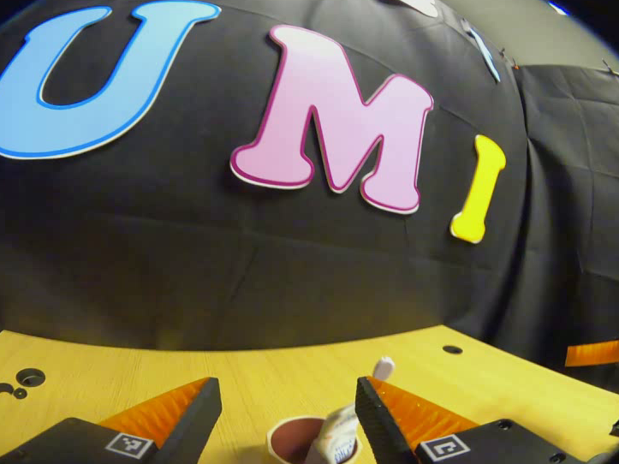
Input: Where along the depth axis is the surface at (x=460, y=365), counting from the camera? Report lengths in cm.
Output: 46.8
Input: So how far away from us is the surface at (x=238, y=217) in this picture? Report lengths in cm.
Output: 35.9
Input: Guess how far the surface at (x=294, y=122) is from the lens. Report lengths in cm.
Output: 35.6
